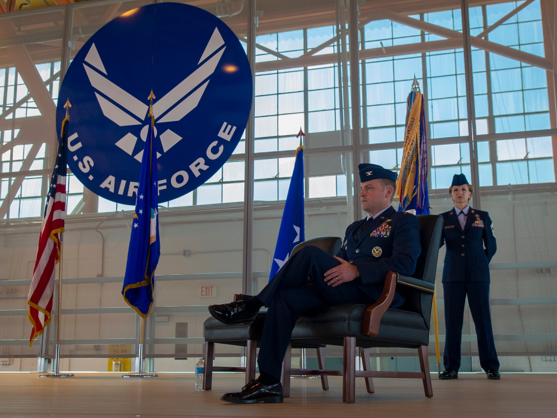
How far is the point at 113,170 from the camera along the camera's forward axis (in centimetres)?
613

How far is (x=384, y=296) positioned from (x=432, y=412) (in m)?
0.56

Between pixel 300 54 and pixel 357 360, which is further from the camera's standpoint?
pixel 300 54

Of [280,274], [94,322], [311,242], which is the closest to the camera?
[280,274]

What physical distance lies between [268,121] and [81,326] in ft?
9.33

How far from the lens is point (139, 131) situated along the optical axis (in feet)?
20.2

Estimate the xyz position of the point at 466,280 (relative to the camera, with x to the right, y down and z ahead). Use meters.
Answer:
(1.36, 0.51, 4.16)

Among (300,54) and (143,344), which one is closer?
(143,344)

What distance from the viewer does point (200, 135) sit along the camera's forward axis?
6036mm

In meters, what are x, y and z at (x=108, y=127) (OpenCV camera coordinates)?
(-1.86, -0.89, 6.24)

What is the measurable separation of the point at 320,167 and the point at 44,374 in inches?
125

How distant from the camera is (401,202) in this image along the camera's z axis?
14.4ft

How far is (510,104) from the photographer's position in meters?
5.48

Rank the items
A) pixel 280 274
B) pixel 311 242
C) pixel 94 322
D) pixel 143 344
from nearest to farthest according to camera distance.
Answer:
pixel 280 274 < pixel 311 242 < pixel 143 344 < pixel 94 322

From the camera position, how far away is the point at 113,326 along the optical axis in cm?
573

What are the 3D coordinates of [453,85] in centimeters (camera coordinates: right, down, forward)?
(172, -121, 564)

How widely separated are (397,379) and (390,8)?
151 inches

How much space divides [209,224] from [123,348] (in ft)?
4.91

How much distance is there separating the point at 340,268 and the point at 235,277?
348cm

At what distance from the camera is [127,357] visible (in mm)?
5683

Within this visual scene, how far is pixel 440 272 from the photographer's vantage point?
5.26 metres

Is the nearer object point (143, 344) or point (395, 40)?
point (143, 344)

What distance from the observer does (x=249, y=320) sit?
266cm
